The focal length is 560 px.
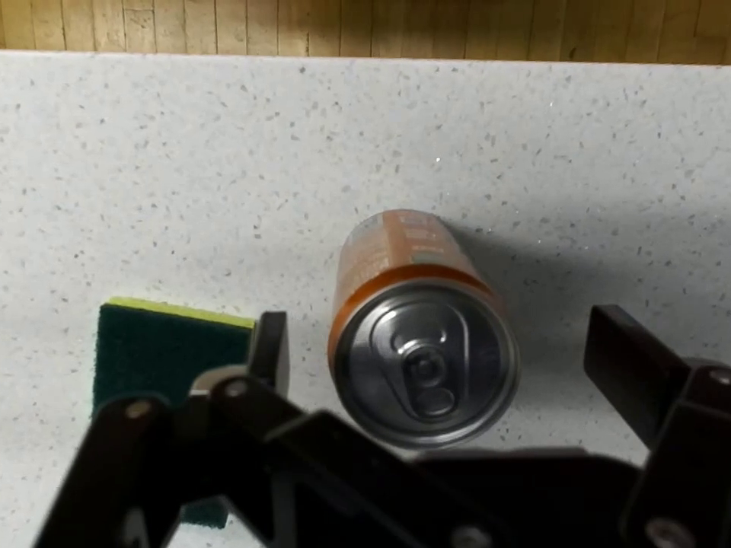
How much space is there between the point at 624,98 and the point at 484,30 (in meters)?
0.908

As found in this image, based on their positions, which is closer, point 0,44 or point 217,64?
point 217,64

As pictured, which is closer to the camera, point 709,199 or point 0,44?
point 709,199

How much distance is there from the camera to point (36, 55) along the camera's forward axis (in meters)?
0.230

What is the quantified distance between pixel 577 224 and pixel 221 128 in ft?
0.539

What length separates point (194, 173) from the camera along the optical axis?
0.245m

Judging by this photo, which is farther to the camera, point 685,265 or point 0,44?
point 0,44

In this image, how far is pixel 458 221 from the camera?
255mm

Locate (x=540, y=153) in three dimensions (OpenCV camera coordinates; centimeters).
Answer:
(7.6, -5.3, 25.0)

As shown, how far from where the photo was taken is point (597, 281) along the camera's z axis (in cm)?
26.5

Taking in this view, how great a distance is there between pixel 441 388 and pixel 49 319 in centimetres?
19.8

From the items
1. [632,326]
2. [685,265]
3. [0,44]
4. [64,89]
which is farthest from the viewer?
[0,44]

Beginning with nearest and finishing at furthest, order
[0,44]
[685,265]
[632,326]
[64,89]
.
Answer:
1. [632,326]
2. [64,89]
3. [685,265]
4. [0,44]

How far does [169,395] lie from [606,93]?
236 millimetres

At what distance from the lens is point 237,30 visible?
1.043 metres

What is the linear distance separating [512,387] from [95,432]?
4.60 inches

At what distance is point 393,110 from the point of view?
0.242 meters

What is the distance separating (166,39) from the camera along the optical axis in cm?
104.2

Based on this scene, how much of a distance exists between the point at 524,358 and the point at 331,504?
0.205 meters

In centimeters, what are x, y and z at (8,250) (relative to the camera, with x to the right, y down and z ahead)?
(-16.6, -1.1, 25.0)

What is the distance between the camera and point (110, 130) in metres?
0.239

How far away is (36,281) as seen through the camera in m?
0.255

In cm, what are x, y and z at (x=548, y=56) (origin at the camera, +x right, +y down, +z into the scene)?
(34.4, -41.1, 108.0)
